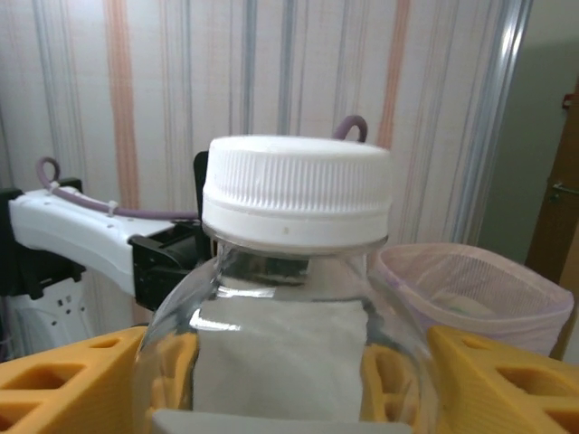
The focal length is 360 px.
Operator: From this photo, how wide is the white ribbed cap, in cm?
Robot: About 2.8 centimetres
Operator: Please report the distance between the lens and the white ribbed cap. In cm, please.
Robot: About 8.1 centimetres
Operator: Compute the real length of the white ribbed cap. In cm, please.
Robot: About 4.8 centimetres
